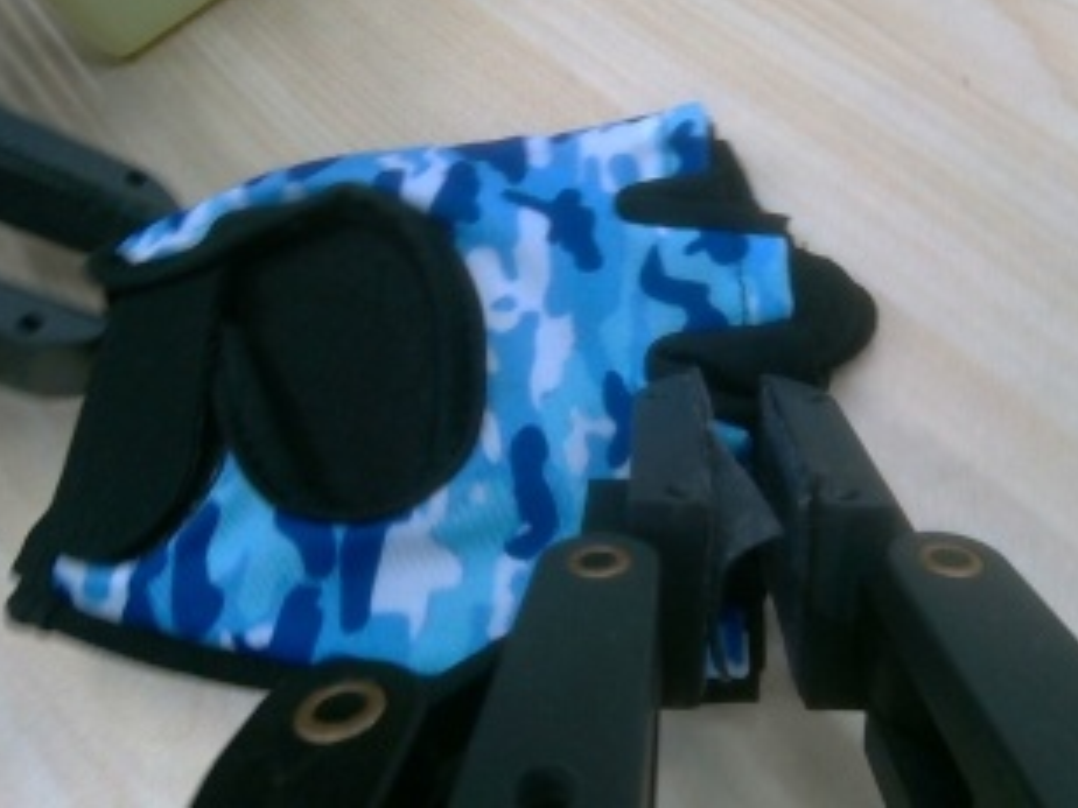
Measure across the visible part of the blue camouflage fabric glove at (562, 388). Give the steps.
Actual size: about 12.5 cm
Edges: (67, 461), (864, 345)
Apparent size = sqrt((864 - 67)^2 + (461 - 345)^2) = 805 px
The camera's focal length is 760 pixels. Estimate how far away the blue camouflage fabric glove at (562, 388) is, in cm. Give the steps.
Distance from the camera = focal length * actual size / apparent size = 760 * 12.5 / 805 = 11.8 cm
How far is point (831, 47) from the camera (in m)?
0.154
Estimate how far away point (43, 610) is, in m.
0.114
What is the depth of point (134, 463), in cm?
11.4
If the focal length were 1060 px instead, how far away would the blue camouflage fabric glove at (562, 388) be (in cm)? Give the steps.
Distance from the camera = focal length * actual size / apparent size = 1060 * 12.5 / 805 = 16.5 cm
